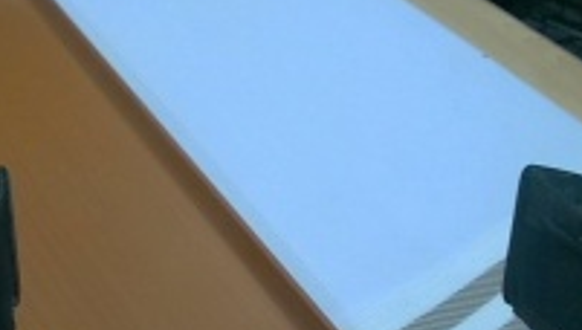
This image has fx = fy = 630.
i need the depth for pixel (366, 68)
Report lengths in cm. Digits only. 40
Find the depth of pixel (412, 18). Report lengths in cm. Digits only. 46
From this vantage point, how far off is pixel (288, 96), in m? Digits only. 0.37
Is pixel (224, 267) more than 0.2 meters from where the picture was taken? Yes
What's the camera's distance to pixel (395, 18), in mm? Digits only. 451
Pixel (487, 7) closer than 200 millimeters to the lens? No
